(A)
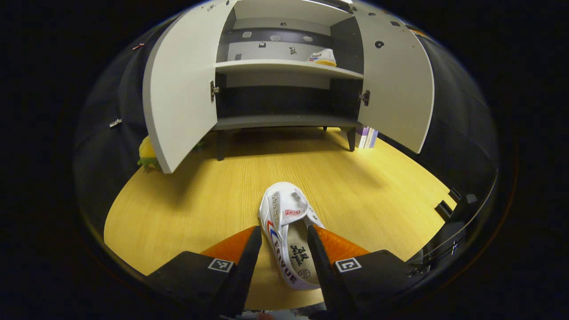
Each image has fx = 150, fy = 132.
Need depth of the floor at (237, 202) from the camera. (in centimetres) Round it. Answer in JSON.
{"value_cm": 29}
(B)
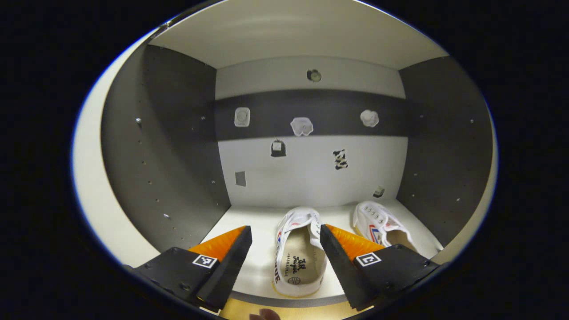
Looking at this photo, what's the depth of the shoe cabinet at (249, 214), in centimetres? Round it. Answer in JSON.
{"value_cm": 34}
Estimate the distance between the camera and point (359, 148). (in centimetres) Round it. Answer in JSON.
{"value_cm": 29}
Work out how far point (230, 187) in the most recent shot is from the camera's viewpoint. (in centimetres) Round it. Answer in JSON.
{"value_cm": 36}
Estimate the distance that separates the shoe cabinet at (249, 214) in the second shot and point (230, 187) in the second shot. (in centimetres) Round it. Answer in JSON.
{"value_cm": 9}
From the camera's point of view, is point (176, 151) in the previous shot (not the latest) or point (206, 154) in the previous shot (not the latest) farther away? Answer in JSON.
{"value": "point (206, 154) in the previous shot (not the latest)"}
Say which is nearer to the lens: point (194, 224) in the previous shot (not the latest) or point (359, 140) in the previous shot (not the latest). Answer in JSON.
{"value": "point (194, 224) in the previous shot (not the latest)"}
